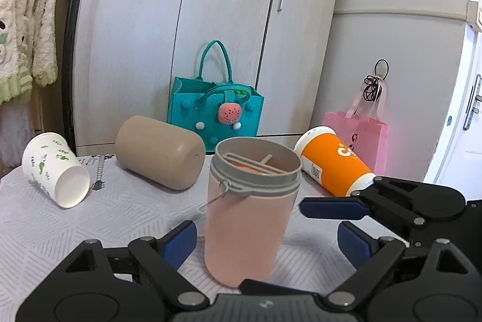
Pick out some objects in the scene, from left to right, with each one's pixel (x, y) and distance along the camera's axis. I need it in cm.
1. white paper cup: [48, 161]; 20.0 cm
2. beige cylindrical container: [172, 156]; 27.5 cm
3. teal felt handbag: [217, 112]; 74.8 cm
4. beige cylindrical container: [254, 183]; 14.4 cm
5. orange paper cup: [325, 157]; 37.1 cm
6. pink gift bag: [361, 128]; 91.1 cm

